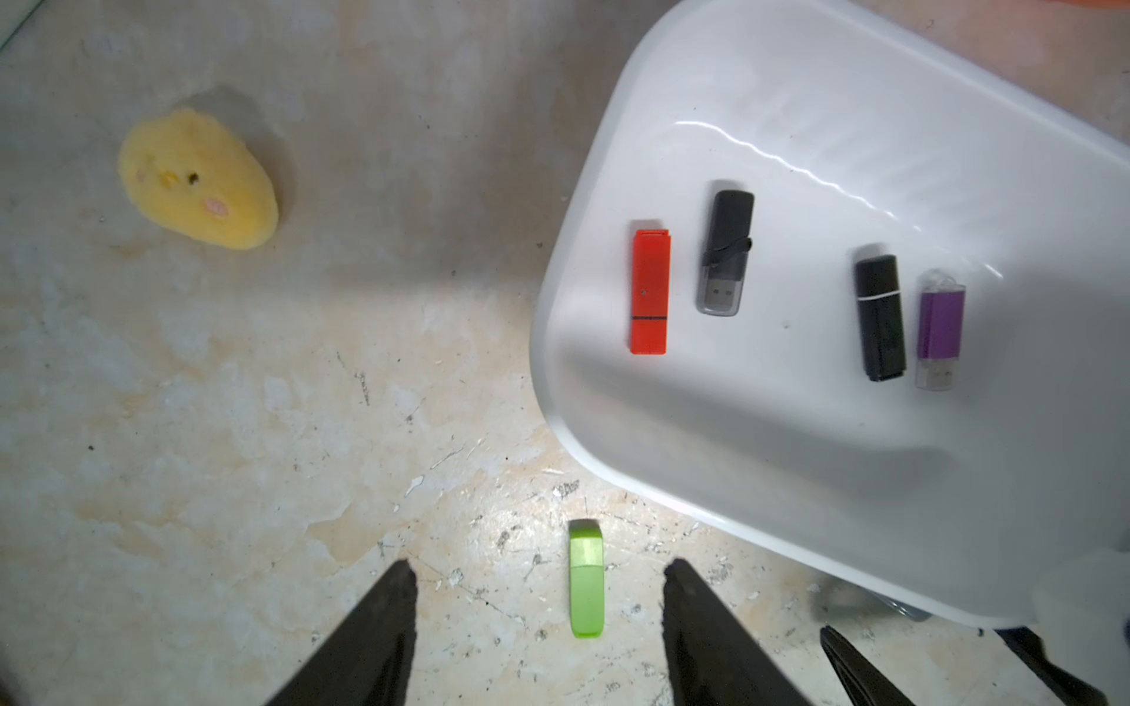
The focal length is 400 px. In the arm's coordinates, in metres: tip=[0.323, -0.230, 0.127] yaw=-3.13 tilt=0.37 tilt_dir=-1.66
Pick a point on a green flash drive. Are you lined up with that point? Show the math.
Green flash drive: at (586, 542)
Going straight down, the gripper lands at: (547, 432)
Error right in the picture ≈ 0.020 m
Error up in the picture ≈ -0.055 m
Picture right, in the arm's axes = (cos(yaw), sin(yaw)) = (cos(-3.13), sin(-3.13)) = (-1.000, -0.012)
Picture up, in the arm's axes = (-sin(yaw), cos(yaw)) = (0.012, -1.000)
Move = error right * picture right + error up * picture up = 0.020 * (-1.000, -0.012) + (-0.055) * (0.012, -1.000) = (-0.021, 0.055) m
Goal = tip + move = (0.323, -0.230) + (-0.021, 0.055) = (0.302, -0.175) m
Length of the move = sqrt((-0.021)^2 + 0.055^2) = 0.059 m
Lined up (within 0.02 m)? 0.059 >= 0.02, so no
